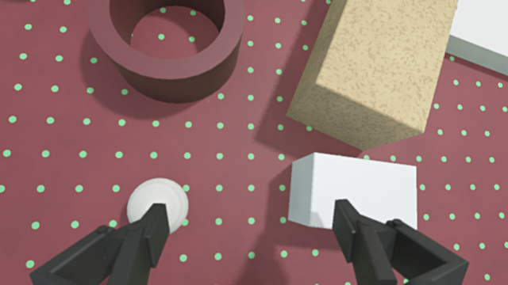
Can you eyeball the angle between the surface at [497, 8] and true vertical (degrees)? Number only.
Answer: 90
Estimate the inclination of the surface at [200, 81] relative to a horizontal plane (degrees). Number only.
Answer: 90
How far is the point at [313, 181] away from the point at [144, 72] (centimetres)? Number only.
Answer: 12.8
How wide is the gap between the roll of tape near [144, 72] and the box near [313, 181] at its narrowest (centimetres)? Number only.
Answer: 8.6
